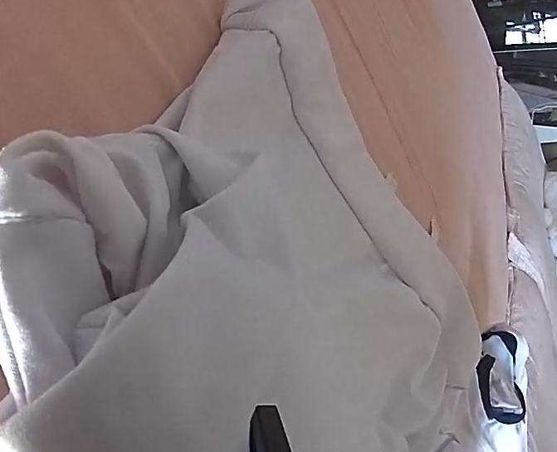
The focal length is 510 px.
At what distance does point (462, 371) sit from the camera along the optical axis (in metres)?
0.31

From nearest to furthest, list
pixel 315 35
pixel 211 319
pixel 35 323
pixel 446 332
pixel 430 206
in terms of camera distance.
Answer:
pixel 35 323
pixel 211 319
pixel 315 35
pixel 446 332
pixel 430 206

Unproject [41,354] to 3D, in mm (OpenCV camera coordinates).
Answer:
(-43, 23, 84)

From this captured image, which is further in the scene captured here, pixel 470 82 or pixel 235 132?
pixel 470 82

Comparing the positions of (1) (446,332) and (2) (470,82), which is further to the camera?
(2) (470,82)

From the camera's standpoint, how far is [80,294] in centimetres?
9.7

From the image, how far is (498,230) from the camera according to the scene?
814 mm

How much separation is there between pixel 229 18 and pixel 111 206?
128 millimetres

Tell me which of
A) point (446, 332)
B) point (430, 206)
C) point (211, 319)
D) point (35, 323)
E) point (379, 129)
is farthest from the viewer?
point (430, 206)

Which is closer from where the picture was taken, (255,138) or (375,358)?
(255,138)

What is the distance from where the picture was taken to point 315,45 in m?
0.22

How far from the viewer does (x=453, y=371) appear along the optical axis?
30.8 cm

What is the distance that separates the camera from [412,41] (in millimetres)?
524

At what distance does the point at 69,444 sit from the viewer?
7.7 centimetres

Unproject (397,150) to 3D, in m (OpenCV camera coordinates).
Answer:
(0.095, -0.061, 0.397)

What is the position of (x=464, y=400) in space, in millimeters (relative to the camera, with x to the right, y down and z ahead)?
(168, 146, 409)

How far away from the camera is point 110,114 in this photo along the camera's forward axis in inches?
5.97

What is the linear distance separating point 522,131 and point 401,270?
43.76 inches

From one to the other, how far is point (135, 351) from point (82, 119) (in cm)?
8.3

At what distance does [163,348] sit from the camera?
95 millimetres

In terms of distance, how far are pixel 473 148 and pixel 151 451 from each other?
731 mm

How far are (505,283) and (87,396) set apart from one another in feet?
2.83

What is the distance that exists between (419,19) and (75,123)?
21.87 inches
